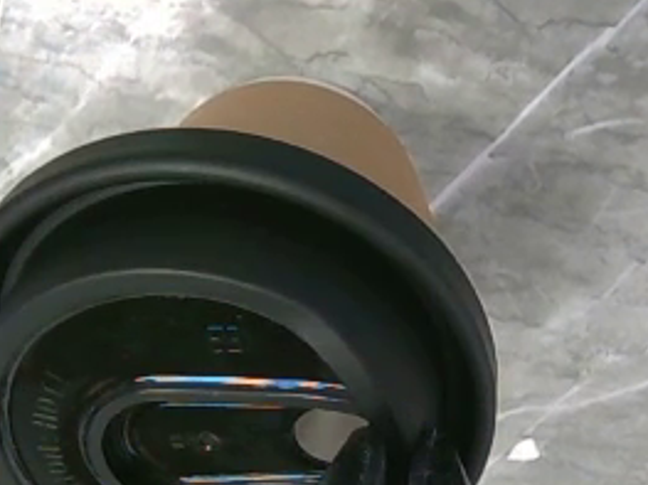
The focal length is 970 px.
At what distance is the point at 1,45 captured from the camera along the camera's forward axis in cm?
24.5

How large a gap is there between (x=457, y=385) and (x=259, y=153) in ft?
0.15

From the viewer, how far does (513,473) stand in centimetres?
29.4

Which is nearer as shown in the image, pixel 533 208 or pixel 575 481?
pixel 533 208

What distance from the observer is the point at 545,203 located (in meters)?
0.25

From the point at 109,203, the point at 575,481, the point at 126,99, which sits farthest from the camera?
the point at 575,481

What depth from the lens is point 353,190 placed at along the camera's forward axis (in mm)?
137

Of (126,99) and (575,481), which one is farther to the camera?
(575,481)

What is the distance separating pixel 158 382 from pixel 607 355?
16.8 cm

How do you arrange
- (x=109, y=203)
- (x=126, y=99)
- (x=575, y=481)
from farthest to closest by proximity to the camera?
(x=575, y=481), (x=126, y=99), (x=109, y=203)

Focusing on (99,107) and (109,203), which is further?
(99,107)

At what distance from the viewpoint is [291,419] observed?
0.15 meters

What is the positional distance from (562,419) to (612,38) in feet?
0.38

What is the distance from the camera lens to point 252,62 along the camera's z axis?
24.2 cm

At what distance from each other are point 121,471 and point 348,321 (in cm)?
4.9

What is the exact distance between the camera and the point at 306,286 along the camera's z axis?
0.13 metres

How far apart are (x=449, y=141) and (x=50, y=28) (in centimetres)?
9.9

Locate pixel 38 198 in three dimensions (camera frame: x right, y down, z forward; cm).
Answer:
(-4.0, -0.6, 14.3)

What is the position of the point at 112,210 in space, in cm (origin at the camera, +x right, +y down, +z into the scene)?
(-2.9, -0.4, 14.1)

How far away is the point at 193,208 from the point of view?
0.451 feet

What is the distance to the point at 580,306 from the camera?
0.27m

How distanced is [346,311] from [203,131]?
0.106ft

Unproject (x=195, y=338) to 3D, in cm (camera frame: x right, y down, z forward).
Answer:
(-1.8, 1.4, 14.0)
